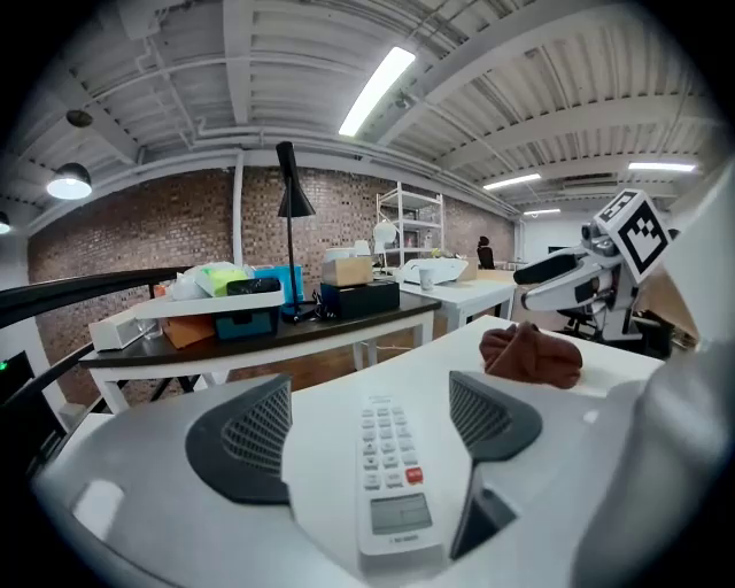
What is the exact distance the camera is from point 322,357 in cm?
158.7

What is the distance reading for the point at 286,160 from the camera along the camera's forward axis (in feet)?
1.221

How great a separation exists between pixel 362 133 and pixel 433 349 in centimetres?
317.0

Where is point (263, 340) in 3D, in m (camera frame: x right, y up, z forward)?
(-0.242, -0.111, 0.346)

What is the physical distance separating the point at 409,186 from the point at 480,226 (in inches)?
109.91

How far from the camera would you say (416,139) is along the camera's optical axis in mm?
2346

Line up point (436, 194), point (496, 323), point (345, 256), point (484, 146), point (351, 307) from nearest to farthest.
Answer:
point (496, 323)
point (351, 307)
point (345, 256)
point (484, 146)
point (436, 194)

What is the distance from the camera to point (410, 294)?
28.31 inches

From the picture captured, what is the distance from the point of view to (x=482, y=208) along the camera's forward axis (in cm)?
445.2

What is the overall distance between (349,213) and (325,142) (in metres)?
1.081

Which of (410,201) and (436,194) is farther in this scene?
(436,194)

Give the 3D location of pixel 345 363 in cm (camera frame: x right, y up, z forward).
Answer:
(-24.2, -65.0, 148.2)

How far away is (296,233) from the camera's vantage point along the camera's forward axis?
2285 mm

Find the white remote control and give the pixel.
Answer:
(391,472)

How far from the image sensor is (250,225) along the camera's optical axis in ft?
6.510

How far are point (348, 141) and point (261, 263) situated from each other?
2.049 m

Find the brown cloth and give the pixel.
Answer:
(531, 355)

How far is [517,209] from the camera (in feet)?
14.936

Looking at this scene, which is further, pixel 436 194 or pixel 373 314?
pixel 436 194
